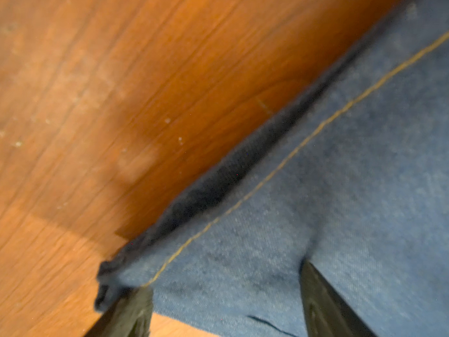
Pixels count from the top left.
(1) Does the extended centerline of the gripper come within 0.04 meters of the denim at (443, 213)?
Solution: Nope.
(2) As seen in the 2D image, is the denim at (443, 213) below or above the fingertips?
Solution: Above.
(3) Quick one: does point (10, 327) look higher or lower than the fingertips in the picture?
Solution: Lower.
